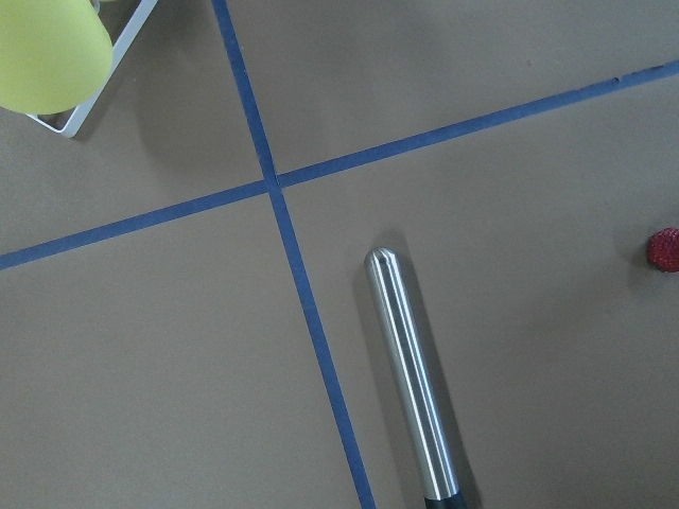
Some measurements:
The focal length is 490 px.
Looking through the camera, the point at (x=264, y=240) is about 35.4 centimeters away.
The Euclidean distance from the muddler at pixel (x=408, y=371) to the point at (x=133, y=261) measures 20.9 centimeters.
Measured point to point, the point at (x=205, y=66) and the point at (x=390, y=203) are 16.6 centimeters apart.
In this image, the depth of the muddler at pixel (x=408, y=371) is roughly 34.2 centimeters.
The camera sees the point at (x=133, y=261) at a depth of 35.1 centimeters.
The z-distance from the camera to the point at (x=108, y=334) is 34.9 centimeters.
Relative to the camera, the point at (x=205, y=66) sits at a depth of 35.5 centimeters.
